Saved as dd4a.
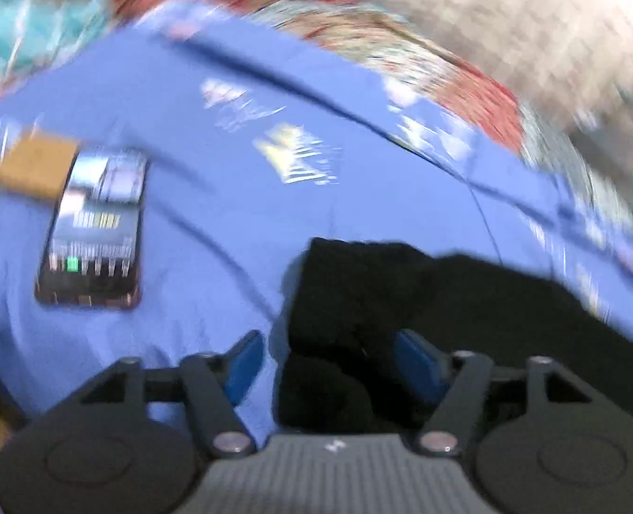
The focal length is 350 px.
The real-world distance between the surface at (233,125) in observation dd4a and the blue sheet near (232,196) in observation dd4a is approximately 5.5 in.
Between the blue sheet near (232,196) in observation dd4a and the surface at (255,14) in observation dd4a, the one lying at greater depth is the surface at (255,14) in observation dd4a.
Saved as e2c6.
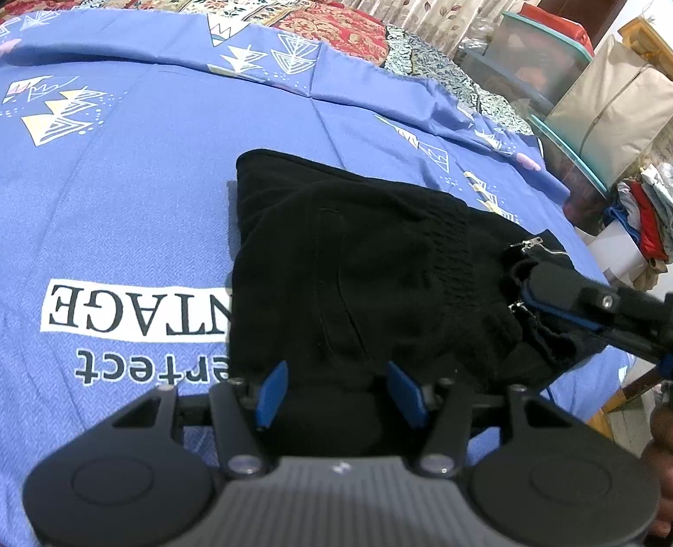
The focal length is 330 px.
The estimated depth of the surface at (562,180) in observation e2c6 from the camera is 28.1 in.
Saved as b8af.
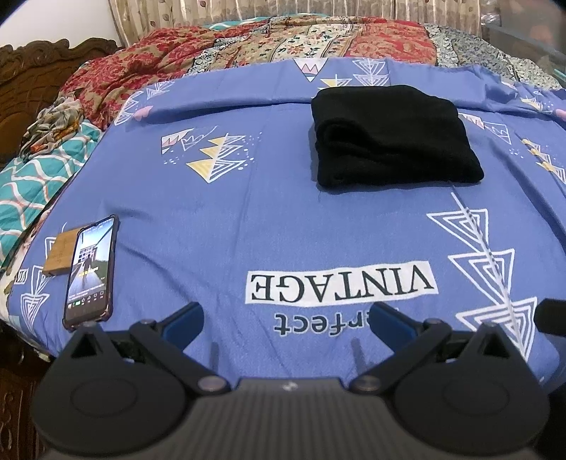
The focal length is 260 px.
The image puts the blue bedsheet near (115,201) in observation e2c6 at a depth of 7.1 in.
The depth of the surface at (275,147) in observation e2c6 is 11.9 in.
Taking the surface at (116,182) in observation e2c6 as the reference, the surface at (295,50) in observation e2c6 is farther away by 10.4 in.
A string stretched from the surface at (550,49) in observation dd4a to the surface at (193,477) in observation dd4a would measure 63.4 in.
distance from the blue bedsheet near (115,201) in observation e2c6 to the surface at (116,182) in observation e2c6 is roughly 0.9 in
